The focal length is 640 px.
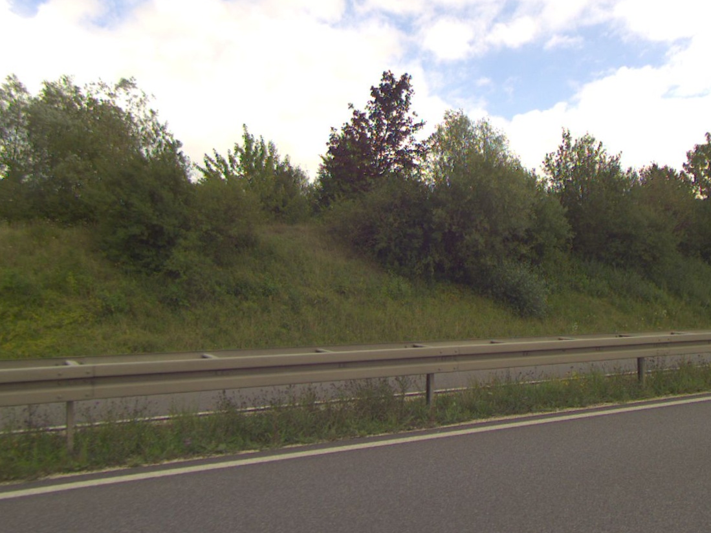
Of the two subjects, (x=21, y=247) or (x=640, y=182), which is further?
(x=640, y=182)

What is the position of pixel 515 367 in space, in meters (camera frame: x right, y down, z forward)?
(2.22, 1.35, 8.79)

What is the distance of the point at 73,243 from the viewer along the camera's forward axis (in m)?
22.2

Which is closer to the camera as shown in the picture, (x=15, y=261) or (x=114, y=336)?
(x=114, y=336)

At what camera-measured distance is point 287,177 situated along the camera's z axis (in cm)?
3557

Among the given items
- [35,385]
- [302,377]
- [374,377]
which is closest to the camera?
[35,385]

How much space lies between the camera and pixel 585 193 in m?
34.2

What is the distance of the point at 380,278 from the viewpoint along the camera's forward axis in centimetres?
2584

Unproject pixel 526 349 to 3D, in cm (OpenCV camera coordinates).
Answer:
(221, 103, 815)

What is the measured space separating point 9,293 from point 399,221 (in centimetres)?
1481

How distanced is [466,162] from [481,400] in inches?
759

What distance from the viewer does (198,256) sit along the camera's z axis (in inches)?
855

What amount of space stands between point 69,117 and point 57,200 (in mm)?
3459

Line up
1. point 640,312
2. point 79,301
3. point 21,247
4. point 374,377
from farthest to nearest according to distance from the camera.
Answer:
1. point 640,312
2. point 21,247
3. point 79,301
4. point 374,377

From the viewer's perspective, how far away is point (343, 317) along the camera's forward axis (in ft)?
73.2

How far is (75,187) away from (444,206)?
49.9 feet

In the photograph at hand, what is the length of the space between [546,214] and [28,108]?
75.8ft

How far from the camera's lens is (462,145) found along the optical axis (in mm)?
26129

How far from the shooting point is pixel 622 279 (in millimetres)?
31857

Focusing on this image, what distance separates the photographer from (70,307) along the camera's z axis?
61.9ft

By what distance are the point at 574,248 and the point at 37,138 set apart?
2608cm

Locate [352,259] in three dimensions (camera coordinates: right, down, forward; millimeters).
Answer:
(-100, -295, 26724)

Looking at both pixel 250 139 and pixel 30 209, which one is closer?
pixel 30 209
